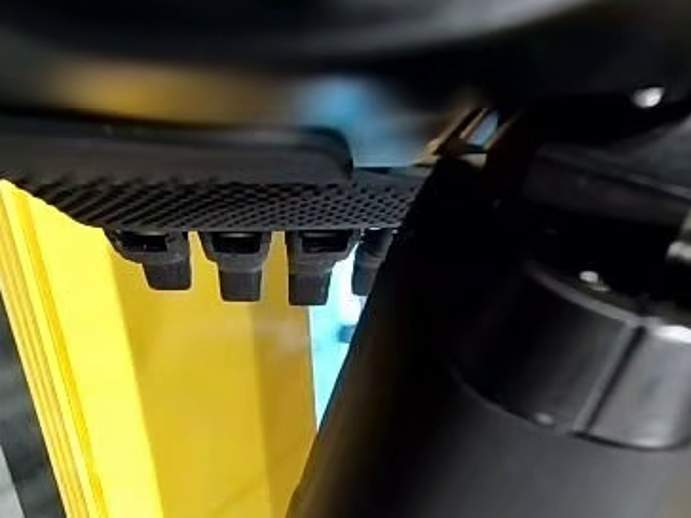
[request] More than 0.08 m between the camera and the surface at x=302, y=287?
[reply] yes
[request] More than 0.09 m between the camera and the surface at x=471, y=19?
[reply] no
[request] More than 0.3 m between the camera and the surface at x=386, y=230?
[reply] no
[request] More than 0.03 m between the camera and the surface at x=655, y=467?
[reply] yes
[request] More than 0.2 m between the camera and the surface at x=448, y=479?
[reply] no
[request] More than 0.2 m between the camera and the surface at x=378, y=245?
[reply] no
